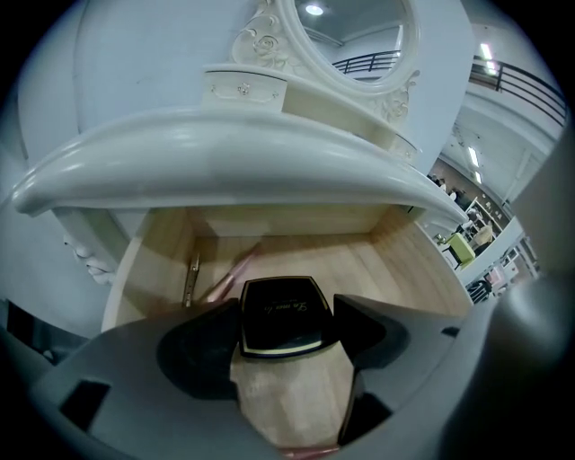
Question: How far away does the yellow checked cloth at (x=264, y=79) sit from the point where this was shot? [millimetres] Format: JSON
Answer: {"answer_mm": null}

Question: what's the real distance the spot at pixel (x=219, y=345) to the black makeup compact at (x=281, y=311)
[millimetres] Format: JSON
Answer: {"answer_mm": 51}

